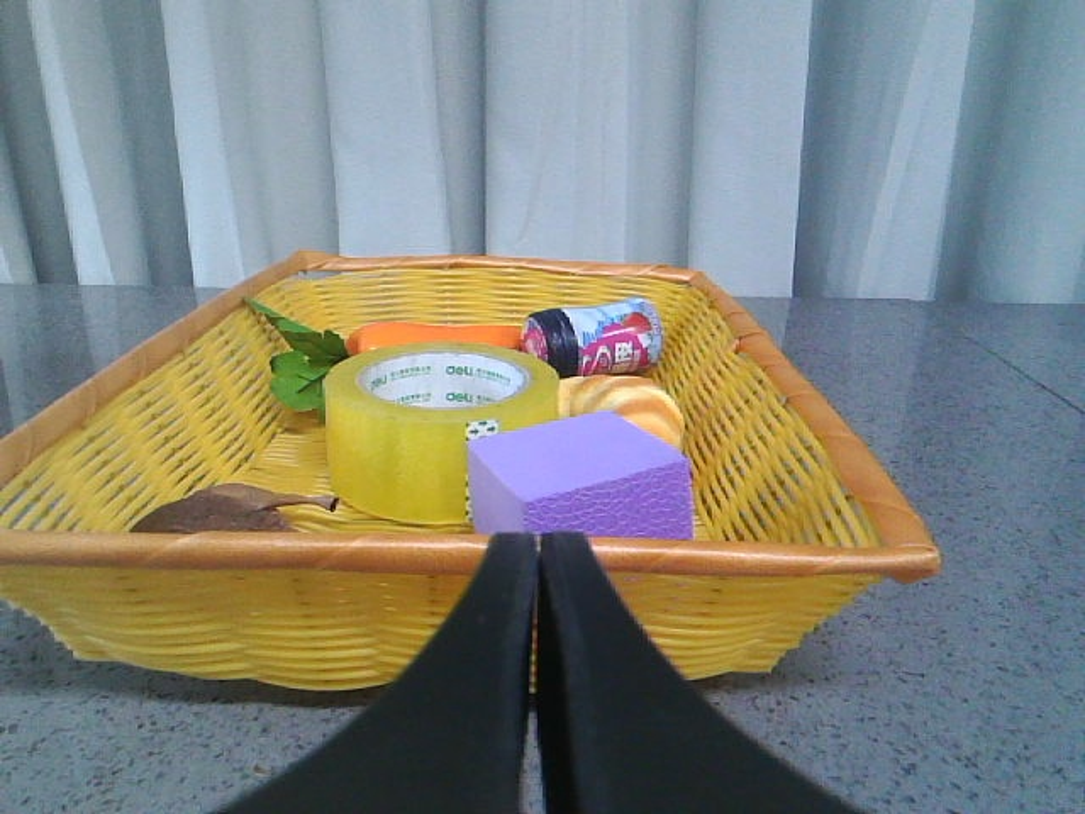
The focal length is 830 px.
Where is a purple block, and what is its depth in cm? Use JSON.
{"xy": [582, 480], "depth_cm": 25.6}
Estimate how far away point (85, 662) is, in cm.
28.4
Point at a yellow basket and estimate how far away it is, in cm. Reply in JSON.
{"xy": [424, 551], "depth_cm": 21.0}
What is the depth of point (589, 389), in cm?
42.4
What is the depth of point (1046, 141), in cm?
68.2
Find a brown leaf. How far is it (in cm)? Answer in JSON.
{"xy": [219, 509], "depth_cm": 29.2}
